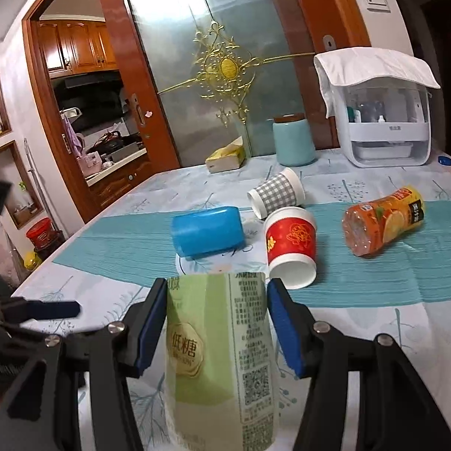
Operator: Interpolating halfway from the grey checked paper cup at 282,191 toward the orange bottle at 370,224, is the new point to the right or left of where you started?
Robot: right
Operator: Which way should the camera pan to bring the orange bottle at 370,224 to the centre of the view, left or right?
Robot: right
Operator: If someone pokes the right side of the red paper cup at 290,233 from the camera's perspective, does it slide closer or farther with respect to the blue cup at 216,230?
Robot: closer
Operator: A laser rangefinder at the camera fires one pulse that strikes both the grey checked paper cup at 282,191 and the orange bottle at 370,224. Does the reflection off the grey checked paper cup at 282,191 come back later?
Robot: yes
